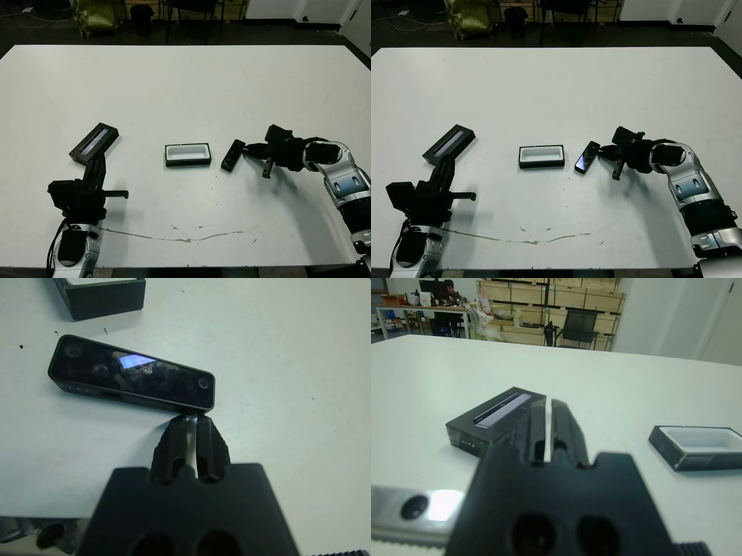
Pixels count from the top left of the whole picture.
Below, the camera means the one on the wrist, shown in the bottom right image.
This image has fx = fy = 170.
Compared with the lid seen at (495, 417), the person seen at (449, 287) is farther from the lens by 2.81 m.
From the lens, point (689, 506) is about 0.14 m away.
The distance from the person seen at (449, 287) to the lid seen at (495, 417) is 4.01 m.
The distance between the lens and point (523, 317) is 2.79 m.
The distance from the camera to point (535, 309) is 2.74 m.
The vector from point (523, 317) to point (535, 309) has a length of 0.23 m.
As far as I can tell, point (629, 310) is 2.38 m from the camera.
Point (632, 313) and point (689, 506) are 2.94 m apart.
